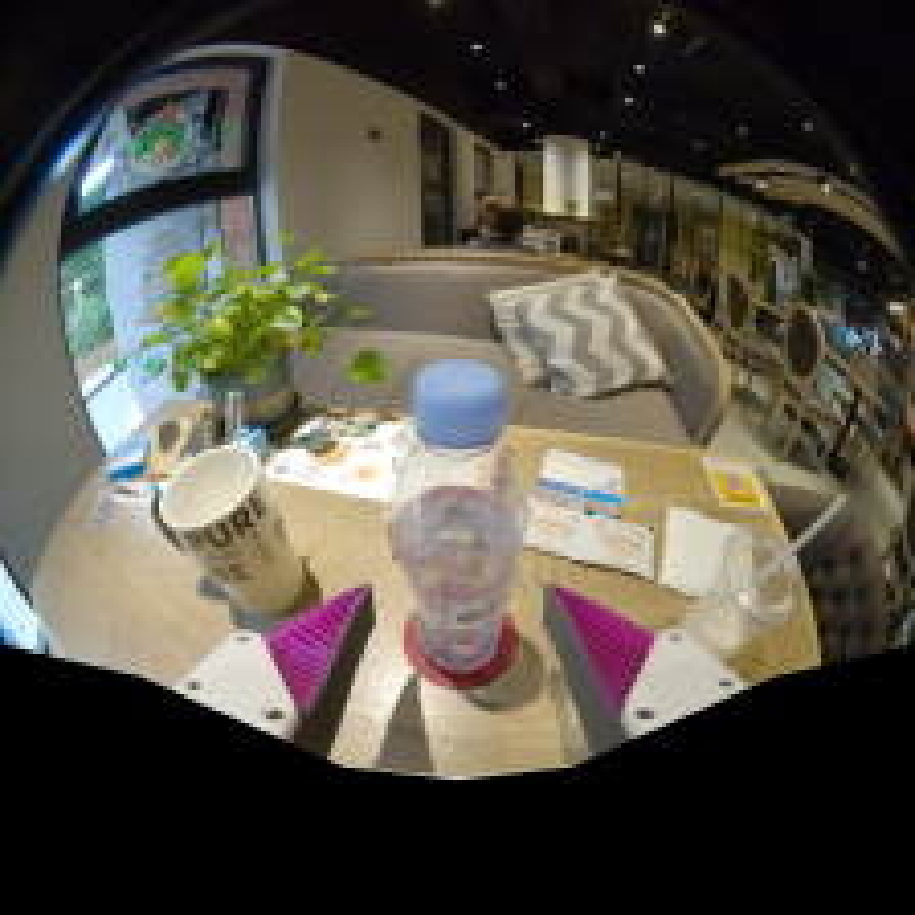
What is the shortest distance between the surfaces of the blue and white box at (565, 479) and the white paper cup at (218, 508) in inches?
9.4
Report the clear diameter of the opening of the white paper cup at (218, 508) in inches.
3.4
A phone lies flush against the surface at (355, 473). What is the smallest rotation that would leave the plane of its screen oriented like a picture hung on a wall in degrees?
89
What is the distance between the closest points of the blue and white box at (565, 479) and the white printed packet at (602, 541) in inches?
0.4
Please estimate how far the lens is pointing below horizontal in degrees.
39
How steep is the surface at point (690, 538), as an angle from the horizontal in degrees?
1
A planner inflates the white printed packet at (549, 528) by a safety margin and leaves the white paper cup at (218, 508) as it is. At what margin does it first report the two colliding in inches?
7.9
